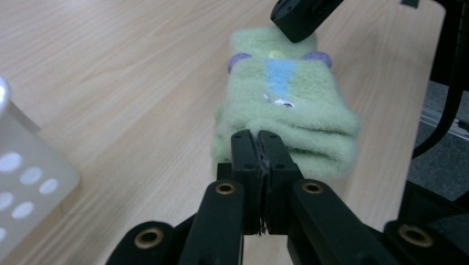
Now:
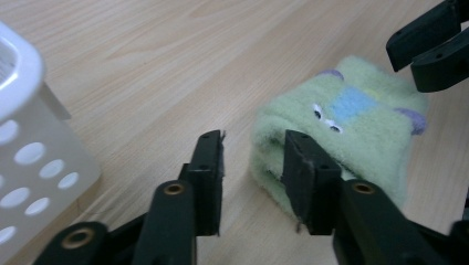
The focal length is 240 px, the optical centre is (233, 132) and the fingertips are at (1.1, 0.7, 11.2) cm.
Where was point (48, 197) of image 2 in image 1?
[31, 201]
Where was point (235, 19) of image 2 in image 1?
[196, 32]
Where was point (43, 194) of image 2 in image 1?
[26, 199]
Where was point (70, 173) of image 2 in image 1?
[49, 180]
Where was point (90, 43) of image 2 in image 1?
[65, 69]
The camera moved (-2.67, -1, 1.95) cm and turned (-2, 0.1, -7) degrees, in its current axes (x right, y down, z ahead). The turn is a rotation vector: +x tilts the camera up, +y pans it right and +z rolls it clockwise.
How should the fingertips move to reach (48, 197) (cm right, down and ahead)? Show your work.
In image 1: (31, 201)
Lens distortion: small
Without the rotation = (31, 201) rotated by (2, -0.1, 7) degrees = (25, 167)
Disparity in y = 167 - 197 = -30 px
Pixels from centre = 167 - 132 = 35 px
Depth = (focal length * move down - pixels from centre * move ahead) / disparity = (240 * (-1) - 35 * 1.95) / (-30) = (-240 - 68.25) / (-30) = -308.25 / (-30) = 10.3 cm
Right of the camera = (x - centre x) * depth / focal length = (48 - 233) * 10.3 / 240 = -7.9 cm
Down from the camera = (y - centre y) * depth / focal length = (197 - 132) * 10.3 / 240 = 2.8 cm
From the fingertips = (right, down, depth) - fingertips = (-7.9, 2.8, 10.3) - (1.1, 0.7, 11.2) = (-9.0, 2.1, -0.9) cm
Between the fingers? no
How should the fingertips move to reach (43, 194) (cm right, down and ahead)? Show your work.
In image 1: (26, 199)
Lens distortion: small
Without the rotation = (26, 199) rotated by (2, -0.1, 7) degrees = (21, 165)
Disparity in y = 165 - 194 = -29 px
Pixels from centre = 165 - 132 = 33 px
Depth = (focal length * move down - pixels from centre * move ahead) / disparity = (240 * (-1) - 33 * 1.95) / (-29) = (-240 - 64.35) / (-29) = -304.35 / (-29) = 10.5 cm
Right of the camera = (x - centre x) * depth / focal length = (43 - 233) * 10.5 / 240 = -8.3 cm
Down from the camera = (y - centre y) * depth / focal length = (194 - 132) * 10.5 / 240 = 2.7 cm
From the fingertips = (right, down, depth) - fingertips = (-8.3, 2.7, 10.5) - (1.1, 0.7, 11.2) = (-9.4, 2.0, -0.7) cm
Between the fingers? no
